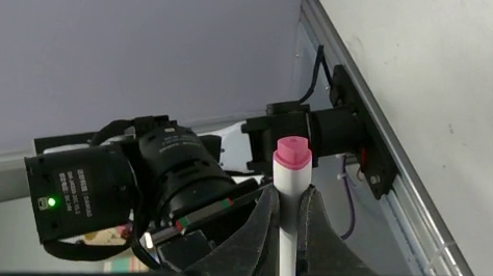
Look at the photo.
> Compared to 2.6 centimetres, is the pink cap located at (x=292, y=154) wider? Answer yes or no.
No
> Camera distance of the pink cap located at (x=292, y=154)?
0.129 metres
